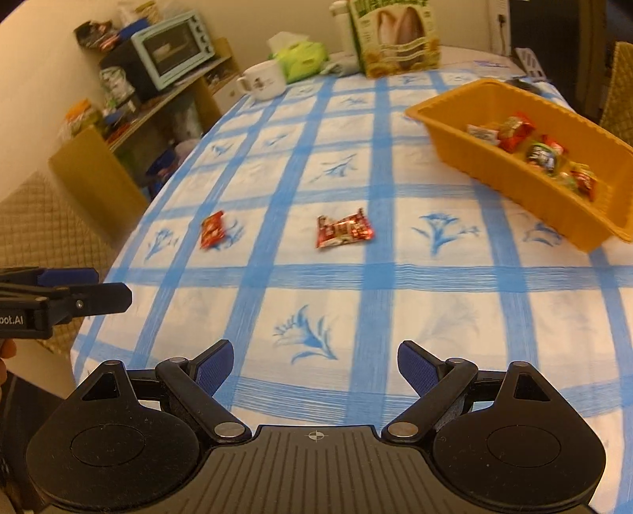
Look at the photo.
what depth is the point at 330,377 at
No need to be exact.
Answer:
8 inches.
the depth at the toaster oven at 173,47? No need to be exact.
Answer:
36 inches.
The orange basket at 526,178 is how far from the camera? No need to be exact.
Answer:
8 inches.
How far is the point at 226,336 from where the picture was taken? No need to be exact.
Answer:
10 inches.
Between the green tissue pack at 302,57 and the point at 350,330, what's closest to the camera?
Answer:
The point at 350,330.
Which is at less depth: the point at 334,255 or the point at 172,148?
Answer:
The point at 334,255.
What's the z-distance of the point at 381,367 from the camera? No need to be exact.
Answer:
8 inches.
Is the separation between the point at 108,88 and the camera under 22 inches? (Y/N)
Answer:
N.
